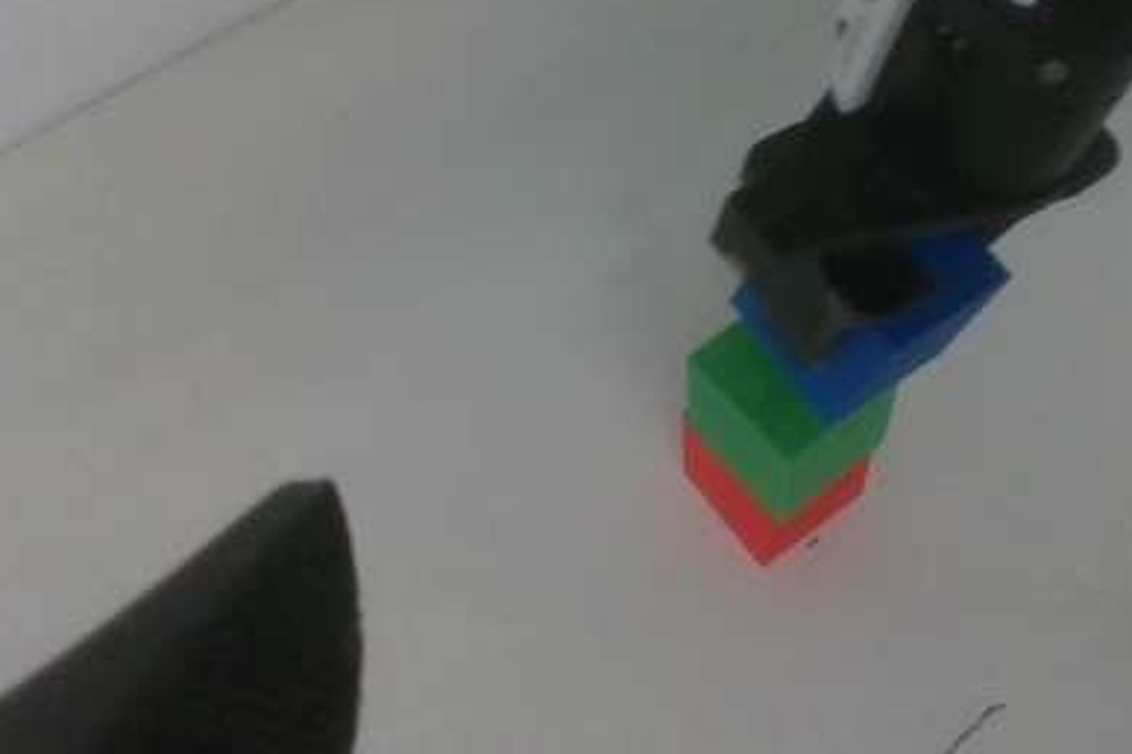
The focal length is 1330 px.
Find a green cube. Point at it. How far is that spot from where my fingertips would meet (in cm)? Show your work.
Where the fingertips would meet: pixel (768, 572), depth ≈ 11.9 cm
Green cube: pixel (787, 456), depth ≈ 41.2 cm
Ahead = object depth - fingertip depth = 41.2 - 11.9 = 29.3 cm
Right of the fingertips ≈ 1.6 cm
Down from the fingertips ≈ 4.0 cm
Distance = √(ahead² + right² + down²) = √(29.3² + 1.6² + 4.0²) = 29.6 cm
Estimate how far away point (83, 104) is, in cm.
62.2
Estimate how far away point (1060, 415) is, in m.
0.541
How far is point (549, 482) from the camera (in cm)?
52.3
